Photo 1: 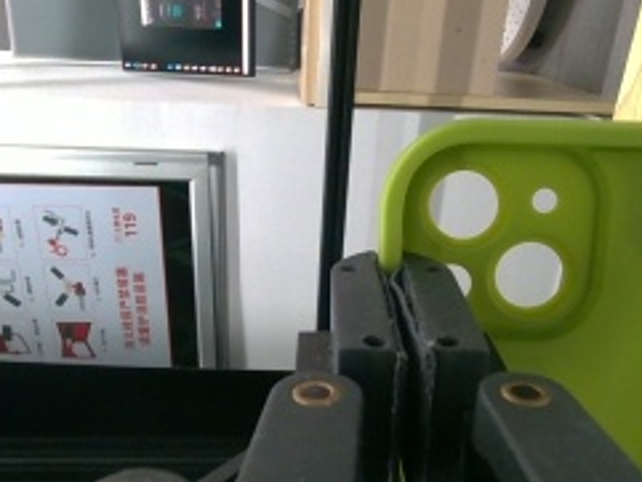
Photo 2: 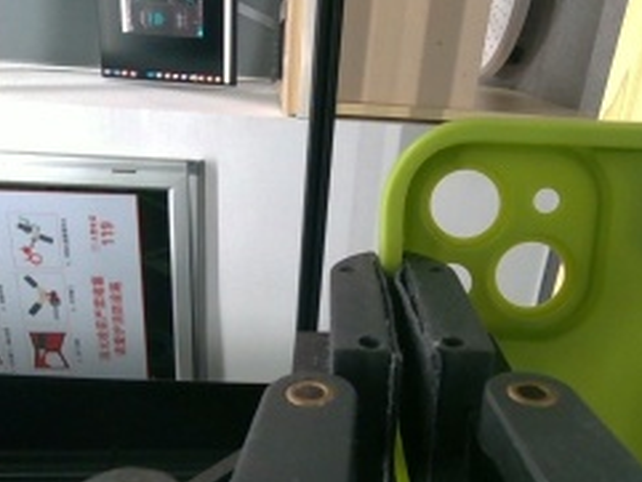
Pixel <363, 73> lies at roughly 4 feet from the camera.
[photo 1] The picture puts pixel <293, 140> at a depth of 4 feet.
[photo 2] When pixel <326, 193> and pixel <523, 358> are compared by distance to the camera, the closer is pixel <523, 358>.
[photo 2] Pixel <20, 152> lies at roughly 4 feet from the camera.
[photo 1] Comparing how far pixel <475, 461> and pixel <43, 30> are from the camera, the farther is pixel <43, 30>.
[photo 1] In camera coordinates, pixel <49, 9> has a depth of 6 feet.
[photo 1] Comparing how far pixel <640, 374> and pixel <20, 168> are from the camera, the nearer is pixel <640, 374>.
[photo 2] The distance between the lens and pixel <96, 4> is 6 feet.
